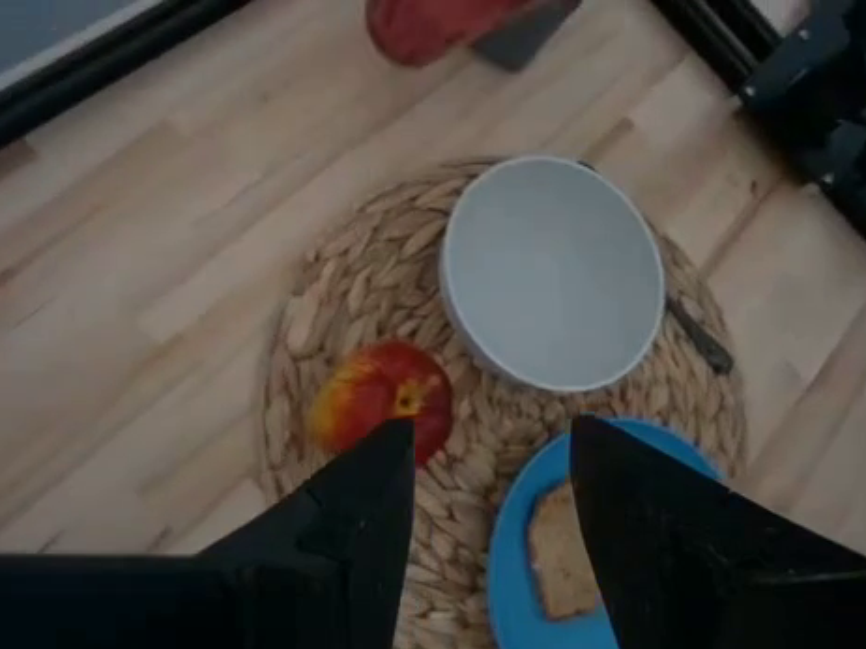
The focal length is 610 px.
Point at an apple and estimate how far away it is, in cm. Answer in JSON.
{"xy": [384, 401], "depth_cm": 31.1}
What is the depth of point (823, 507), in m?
0.501
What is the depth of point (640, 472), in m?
0.081
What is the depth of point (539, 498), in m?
0.399
